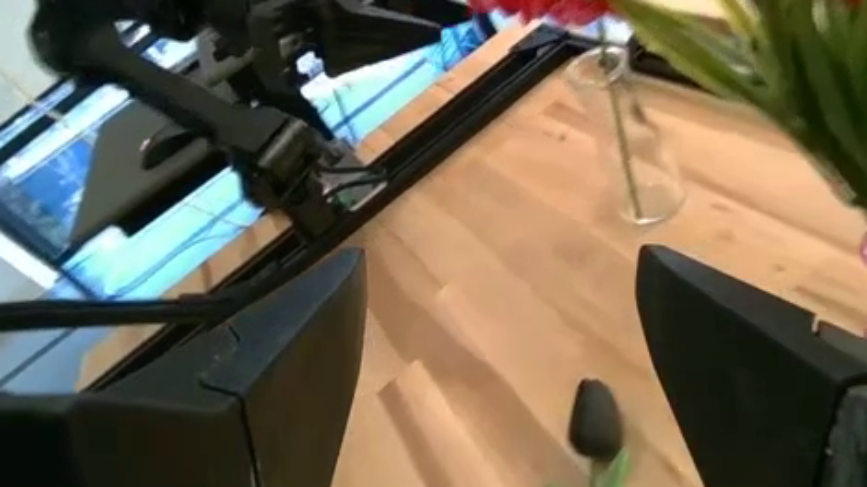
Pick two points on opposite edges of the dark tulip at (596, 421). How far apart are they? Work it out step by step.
Actual size ≈ 2.9 cm
Opposite edges: (570, 421), (620, 421)
Size in pixels = 620 - 570 = 50 px
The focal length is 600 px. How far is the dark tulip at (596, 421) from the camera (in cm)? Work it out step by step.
Distance = focal length × actual size / size in pixels = 600 × 2.9 / 50 = 34.8 cm
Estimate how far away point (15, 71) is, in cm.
243.9
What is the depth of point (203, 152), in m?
0.95
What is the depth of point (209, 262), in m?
0.79
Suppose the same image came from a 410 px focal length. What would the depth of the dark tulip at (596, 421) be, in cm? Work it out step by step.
Distance = focal length × actual size / size in pixels = 410 × 2.9 / 50 = 23.8 cm
